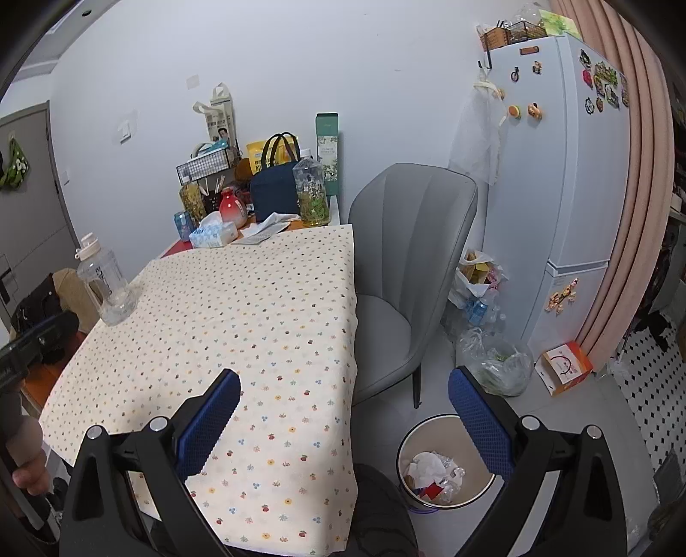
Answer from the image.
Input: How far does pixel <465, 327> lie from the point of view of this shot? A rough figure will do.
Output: 109 cm
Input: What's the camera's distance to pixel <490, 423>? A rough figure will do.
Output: 7 cm
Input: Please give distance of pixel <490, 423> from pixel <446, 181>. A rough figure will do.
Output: 68 cm
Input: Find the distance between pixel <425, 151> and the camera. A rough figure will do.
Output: 101 cm
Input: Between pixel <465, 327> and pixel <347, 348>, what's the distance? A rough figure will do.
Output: 90 cm
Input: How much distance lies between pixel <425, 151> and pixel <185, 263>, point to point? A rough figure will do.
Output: 105 cm
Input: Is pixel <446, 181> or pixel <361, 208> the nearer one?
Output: Pixel <446, 181>
